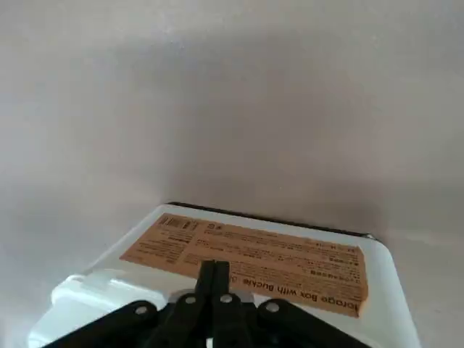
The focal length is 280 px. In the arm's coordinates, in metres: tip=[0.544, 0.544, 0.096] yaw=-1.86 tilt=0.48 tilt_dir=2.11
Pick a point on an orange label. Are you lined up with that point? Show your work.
Orange label: pixel (253, 252)
Where the gripper would land: (258, 196)
Offset right in the image ≈ 0.010 m
Offset up in the image ≈ -0.014 m
Image right, in the arm's axes = (cos(yaw), sin(yaw)) = (cos(-1.86), sin(-1.86)) = (-0.285, -0.958)
Image up, in the arm's axes = (-sin(yaw), cos(yaw)) = (0.958, -0.285)
Move = offset right × image right + offset up × image up = 0.010 × (-0.285, -0.958) + (-0.014) × (0.958, -0.285) = (-0.016, -0.006) m
New position = tip + move = (0.544, 0.544) + (-0.016, -0.006) = (0.528, 0.538) m
Distance to move = √((-0.016)² + (-0.006)²) = 0.017 m
Lined up (within 0.02 m)? 0.017 < 0.02, so yes
